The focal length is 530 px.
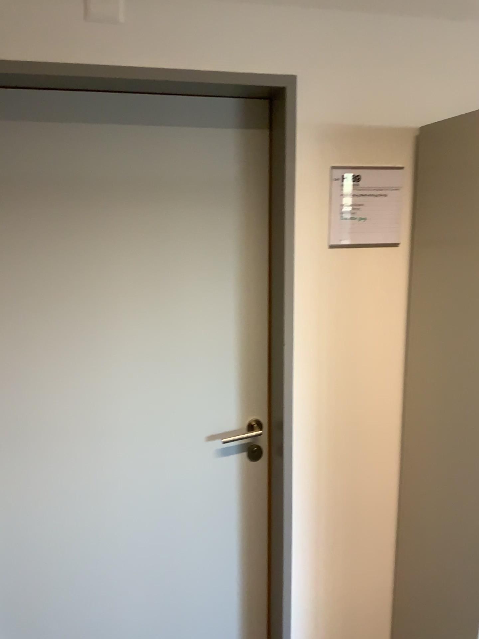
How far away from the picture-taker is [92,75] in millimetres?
1296

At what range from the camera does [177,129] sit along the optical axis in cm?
148

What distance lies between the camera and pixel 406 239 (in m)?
1.51

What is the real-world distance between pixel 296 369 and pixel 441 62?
943 mm

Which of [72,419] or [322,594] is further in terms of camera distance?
[322,594]

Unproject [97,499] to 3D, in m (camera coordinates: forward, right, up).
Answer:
(1.60, -0.42, -0.56)

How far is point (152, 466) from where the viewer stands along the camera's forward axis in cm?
162

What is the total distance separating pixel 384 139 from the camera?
4.85ft

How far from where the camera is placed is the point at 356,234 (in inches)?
59.1

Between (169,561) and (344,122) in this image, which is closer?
(344,122)

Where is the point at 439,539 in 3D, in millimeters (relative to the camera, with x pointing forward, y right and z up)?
(1432, 539, -608)

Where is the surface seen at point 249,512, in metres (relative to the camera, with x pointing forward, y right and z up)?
(1.72, 0.04, -0.64)

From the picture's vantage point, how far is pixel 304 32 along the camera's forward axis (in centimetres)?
138

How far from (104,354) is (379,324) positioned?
0.80 m

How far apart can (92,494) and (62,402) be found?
0.30 m

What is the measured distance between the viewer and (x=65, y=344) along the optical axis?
4.93 ft

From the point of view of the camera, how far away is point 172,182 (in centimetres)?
149

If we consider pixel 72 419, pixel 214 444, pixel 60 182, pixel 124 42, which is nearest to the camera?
pixel 124 42

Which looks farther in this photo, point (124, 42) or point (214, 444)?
point (214, 444)

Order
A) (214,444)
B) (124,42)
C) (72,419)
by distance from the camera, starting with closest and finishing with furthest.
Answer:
(124,42) < (72,419) < (214,444)

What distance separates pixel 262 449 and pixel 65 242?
0.86 m

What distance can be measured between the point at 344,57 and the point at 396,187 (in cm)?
37

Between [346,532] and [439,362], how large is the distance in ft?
2.08
